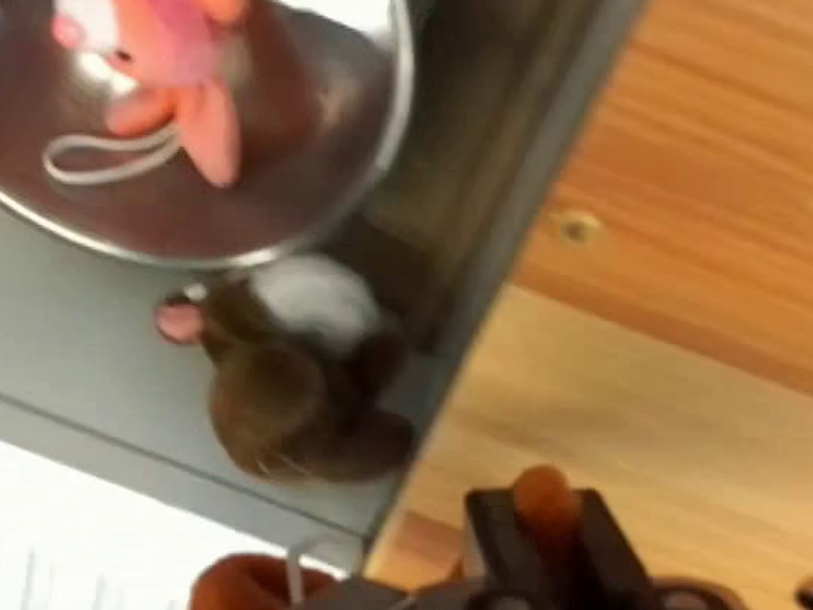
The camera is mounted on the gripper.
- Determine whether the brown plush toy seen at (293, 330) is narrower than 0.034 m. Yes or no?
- No
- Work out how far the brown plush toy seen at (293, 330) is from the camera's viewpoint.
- Somewhere near 0.233 m.
